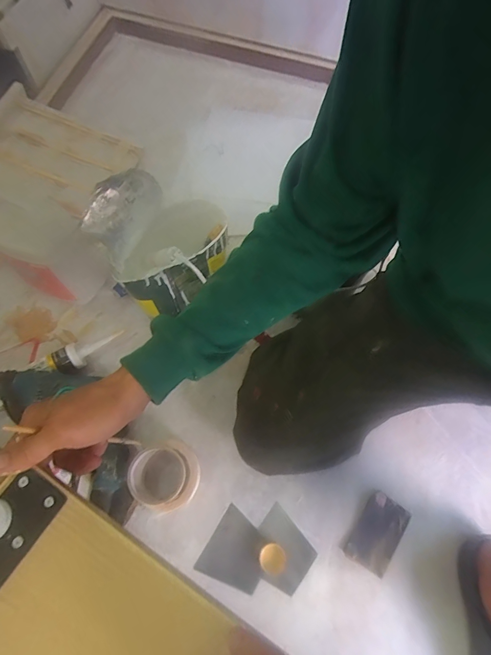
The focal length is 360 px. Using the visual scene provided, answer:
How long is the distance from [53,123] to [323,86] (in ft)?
2.336

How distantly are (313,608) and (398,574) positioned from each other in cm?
14.9

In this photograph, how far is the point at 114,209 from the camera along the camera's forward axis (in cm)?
49.9

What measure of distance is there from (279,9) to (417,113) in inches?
38.30

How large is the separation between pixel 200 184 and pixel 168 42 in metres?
0.517

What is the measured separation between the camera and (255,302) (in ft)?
1.172

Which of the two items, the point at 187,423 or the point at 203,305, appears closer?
the point at 203,305

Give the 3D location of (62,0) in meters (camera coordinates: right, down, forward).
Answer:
(-0.522, -0.934, 1.036)

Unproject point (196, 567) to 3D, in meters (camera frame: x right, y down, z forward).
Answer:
(-0.078, 0.381, 0.577)

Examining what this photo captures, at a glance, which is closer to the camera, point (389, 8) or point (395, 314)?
point (389, 8)

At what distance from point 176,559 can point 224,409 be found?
0.810 ft

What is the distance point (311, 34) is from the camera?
0.969 meters

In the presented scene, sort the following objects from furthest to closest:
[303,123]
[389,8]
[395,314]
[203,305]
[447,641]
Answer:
[303,123] → [447,641] → [395,314] → [203,305] → [389,8]

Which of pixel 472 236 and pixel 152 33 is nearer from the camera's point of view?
pixel 472 236

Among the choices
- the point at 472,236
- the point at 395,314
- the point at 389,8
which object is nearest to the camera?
the point at 389,8

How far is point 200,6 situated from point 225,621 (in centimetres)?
143.9

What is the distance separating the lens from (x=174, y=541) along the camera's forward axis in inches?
23.26

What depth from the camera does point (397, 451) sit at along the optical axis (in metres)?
0.661

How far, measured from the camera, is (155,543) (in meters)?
0.588

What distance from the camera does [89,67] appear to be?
105.1cm

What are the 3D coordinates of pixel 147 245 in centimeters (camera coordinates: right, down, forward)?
(-16.7, -13.9, 61.8)

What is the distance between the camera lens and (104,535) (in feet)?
0.916

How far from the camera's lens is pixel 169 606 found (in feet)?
0.868
